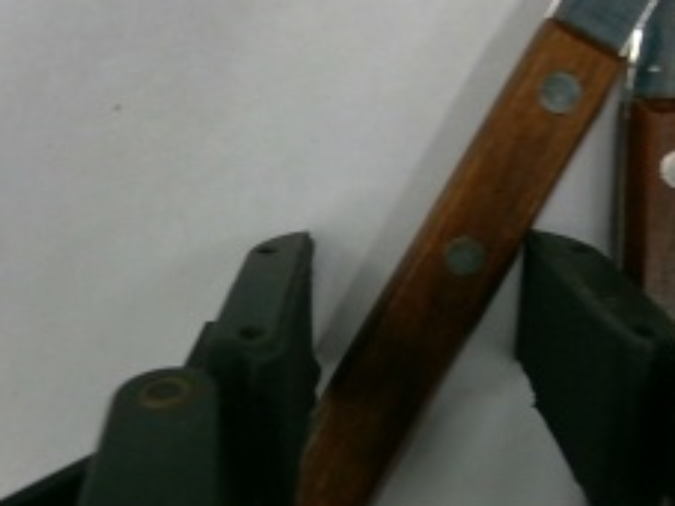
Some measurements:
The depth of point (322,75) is 11 centimeters.
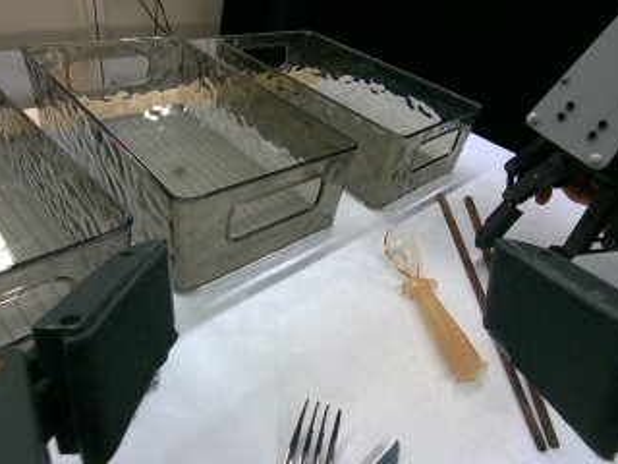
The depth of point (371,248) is 35 centimeters.
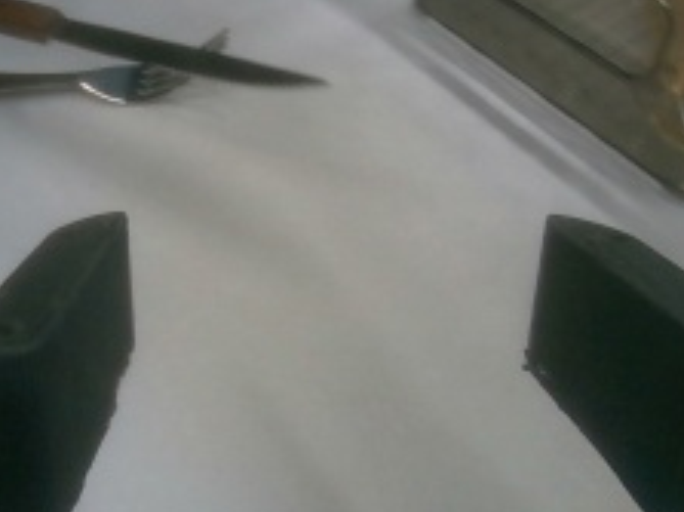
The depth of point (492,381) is 20 centimeters.
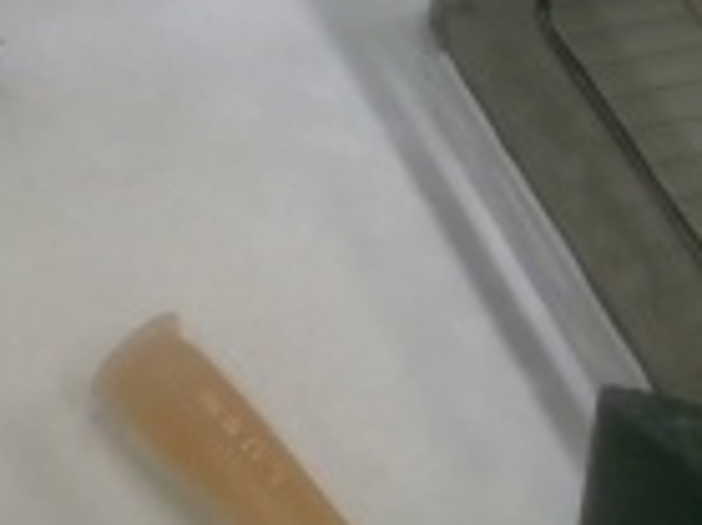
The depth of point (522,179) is 26 centimeters.
